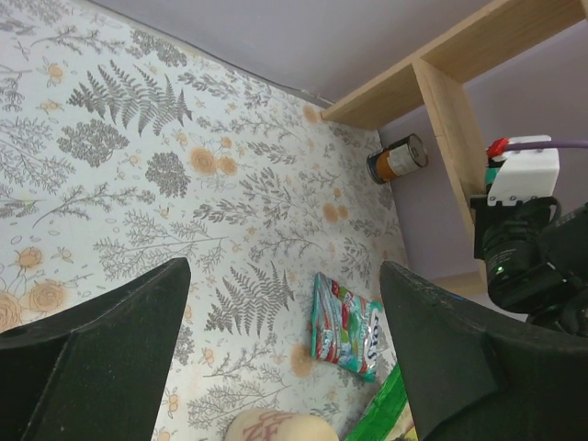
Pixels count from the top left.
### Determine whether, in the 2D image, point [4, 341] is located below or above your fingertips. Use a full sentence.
Point [4, 341] appears below the fingertips in the 2D image.

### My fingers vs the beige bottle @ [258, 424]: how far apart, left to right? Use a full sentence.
Centering the tool tip on the beige bottle @ [258, 424] calls for a sideways translation of 2.9cm left.

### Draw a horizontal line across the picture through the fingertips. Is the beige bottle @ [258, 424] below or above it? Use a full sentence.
In the picture, the beige bottle @ [258, 424] is below the fingertips.

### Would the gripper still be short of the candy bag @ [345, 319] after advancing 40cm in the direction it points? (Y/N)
N

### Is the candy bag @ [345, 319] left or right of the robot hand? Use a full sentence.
The side of the gripper that the candy bag @ [345, 319] is on is the right.

